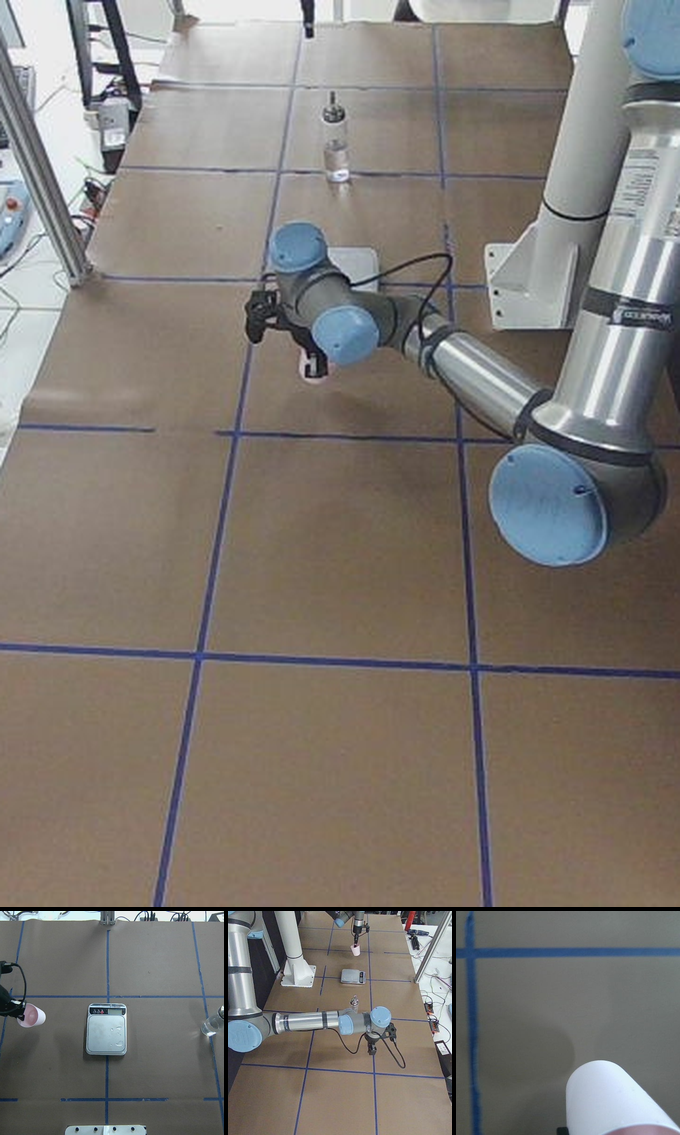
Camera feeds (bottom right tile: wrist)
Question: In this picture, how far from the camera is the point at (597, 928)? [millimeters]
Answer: approximately 242 mm

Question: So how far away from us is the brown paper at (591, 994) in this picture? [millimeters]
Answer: approximately 246 mm

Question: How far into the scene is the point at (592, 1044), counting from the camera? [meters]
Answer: approximately 0.250 m

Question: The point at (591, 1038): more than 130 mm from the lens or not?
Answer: yes

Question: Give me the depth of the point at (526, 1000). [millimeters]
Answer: approximately 229 mm

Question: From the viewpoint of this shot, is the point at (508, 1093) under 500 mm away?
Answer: yes

